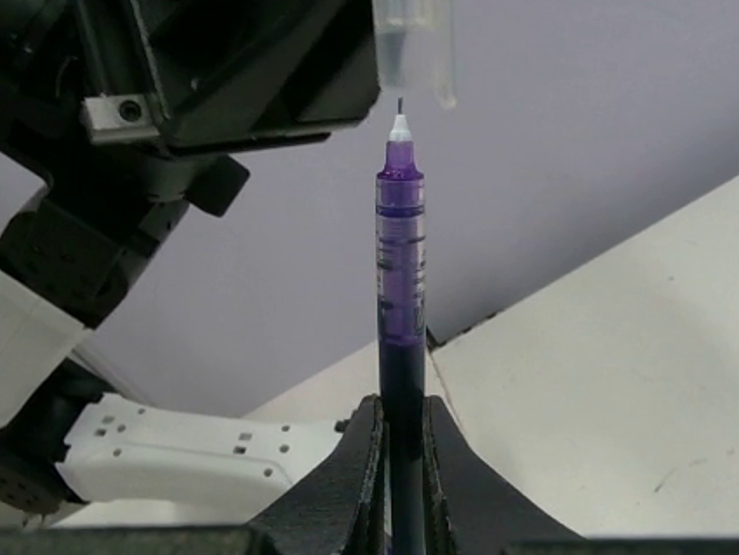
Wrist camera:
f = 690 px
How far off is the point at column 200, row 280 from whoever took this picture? The depth is 0.673 metres.
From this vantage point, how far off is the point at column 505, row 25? Close to 0.598 metres.
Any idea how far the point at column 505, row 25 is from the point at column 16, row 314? Roughly 0.450 metres in a straight line.
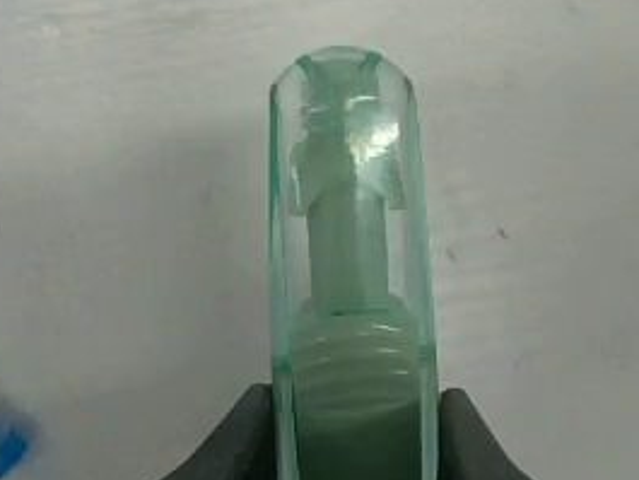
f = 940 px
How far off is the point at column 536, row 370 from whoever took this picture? The depth is 0.205 metres.
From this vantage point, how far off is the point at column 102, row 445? Close to 0.189 metres.
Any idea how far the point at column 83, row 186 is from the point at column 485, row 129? Roughly 0.081 metres in a straight line.
